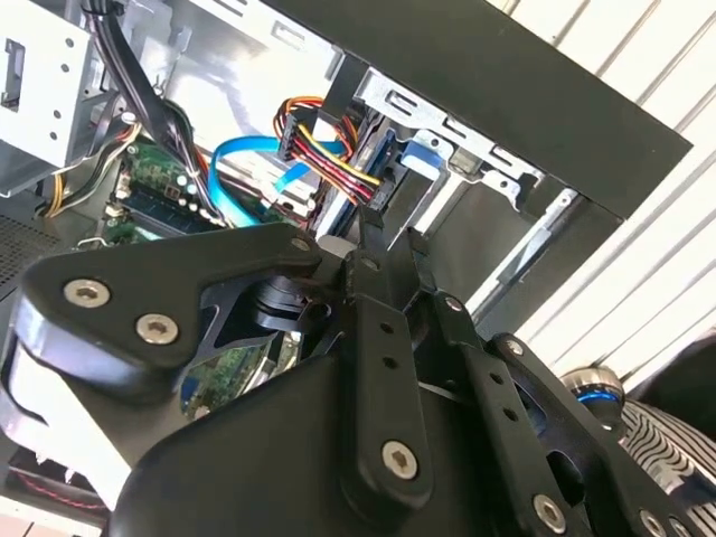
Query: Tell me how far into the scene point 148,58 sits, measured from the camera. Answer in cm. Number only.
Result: 26.3
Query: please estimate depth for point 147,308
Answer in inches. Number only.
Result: 2.9
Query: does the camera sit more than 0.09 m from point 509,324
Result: Yep
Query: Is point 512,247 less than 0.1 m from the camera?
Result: Nope
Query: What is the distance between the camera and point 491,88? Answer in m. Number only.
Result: 0.158
